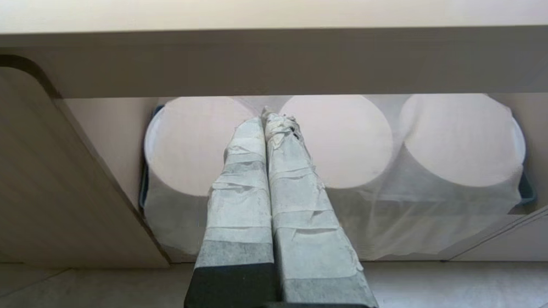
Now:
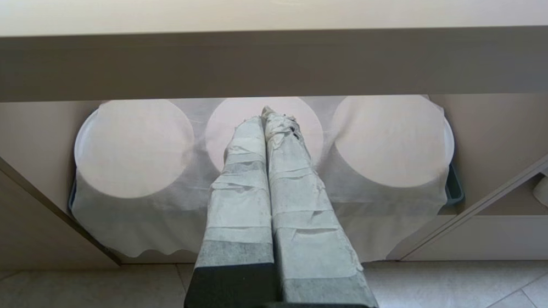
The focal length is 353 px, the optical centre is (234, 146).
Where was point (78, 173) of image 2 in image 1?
[150, 171]
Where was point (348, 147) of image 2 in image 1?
[417, 147]
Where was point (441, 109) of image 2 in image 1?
[508, 109]
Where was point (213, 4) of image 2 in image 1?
[371, 0]
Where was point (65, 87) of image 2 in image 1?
[200, 82]
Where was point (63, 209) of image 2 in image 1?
[136, 207]
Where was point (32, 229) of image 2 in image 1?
[100, 227]
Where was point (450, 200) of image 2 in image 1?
[522, 200]
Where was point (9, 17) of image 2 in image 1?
[169, 11]
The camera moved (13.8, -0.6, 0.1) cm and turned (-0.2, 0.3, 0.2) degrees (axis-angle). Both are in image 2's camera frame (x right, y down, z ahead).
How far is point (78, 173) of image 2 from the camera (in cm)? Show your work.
In image 1: (150, 171)
Lens distortion: small
Without the rotation = (150, 171) rotated by (0.2, -0.3, -0.2) degrees = (148, 170)
Disparity in x = 148 - 78 = 70 px
Pixels from centre = 148 - 234 = -86 px
Depth = (focal length · move right - pixels from centre · move ahead) / disparity = (353 · 13.8 - (-86) · 0.1) / 70 = (4871.4 - (-8.6)) / 70 = 4880 / 70 = 69.7 cm
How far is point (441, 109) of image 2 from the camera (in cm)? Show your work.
In image 1: (508, 109)
Lens distortion: too large to triangulate
Depth ≈ 73.1 cm
